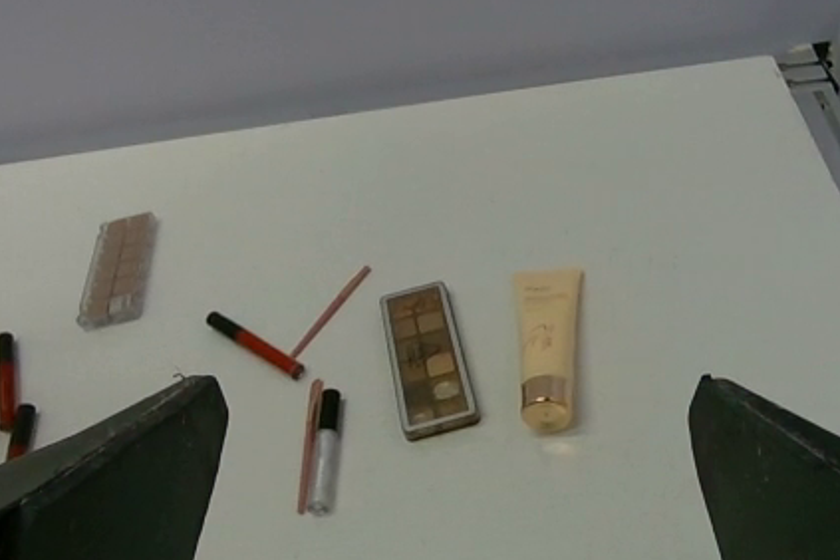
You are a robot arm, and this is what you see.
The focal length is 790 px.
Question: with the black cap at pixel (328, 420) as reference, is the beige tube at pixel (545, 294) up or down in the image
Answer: Up

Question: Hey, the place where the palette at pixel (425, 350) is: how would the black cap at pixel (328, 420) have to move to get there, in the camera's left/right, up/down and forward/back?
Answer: 0.065 meters to the right, 0.045 meters up, 0.029 meters forward

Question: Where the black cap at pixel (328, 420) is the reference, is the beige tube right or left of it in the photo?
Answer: Right

